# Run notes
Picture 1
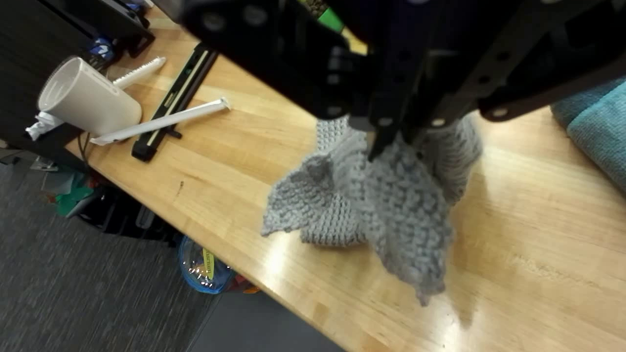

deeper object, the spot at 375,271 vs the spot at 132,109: The spot at 132,109.
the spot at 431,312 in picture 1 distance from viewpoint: 0.234 m.
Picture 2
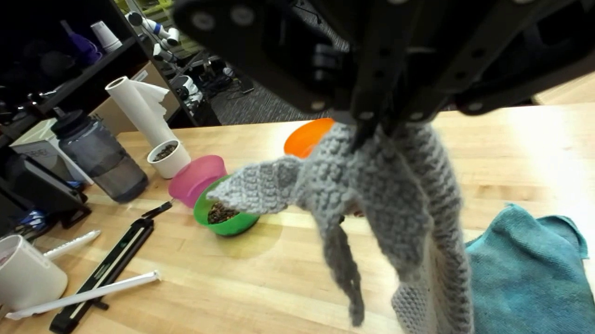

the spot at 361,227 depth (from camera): 0.454 m.
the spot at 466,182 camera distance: 0.455 m.
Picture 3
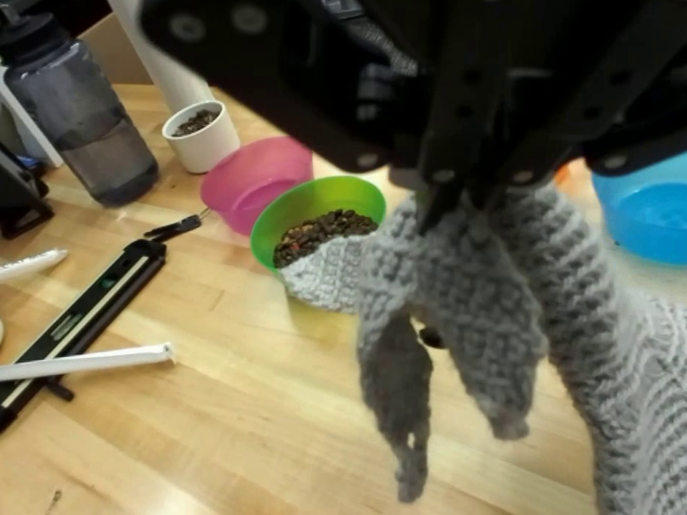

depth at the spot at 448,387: 0.327 m.
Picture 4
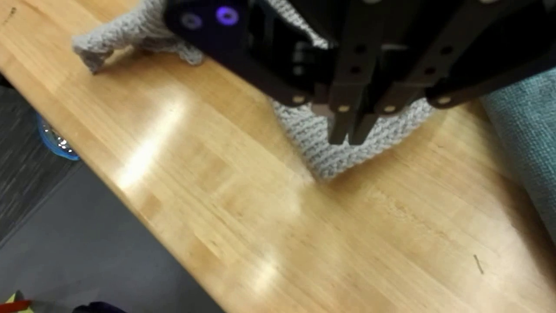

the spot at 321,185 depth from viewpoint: 0.195 m.
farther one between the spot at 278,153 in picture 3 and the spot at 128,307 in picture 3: The spot at 278,153 in picture 3.
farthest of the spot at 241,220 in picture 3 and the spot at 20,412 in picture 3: The spot at 241,220 in picture 3.
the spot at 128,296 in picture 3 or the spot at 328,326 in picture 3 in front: The spot at 328,326 in picture 3.
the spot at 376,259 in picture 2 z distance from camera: 0.410 m.
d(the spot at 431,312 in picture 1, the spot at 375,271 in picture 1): 0.046 m.
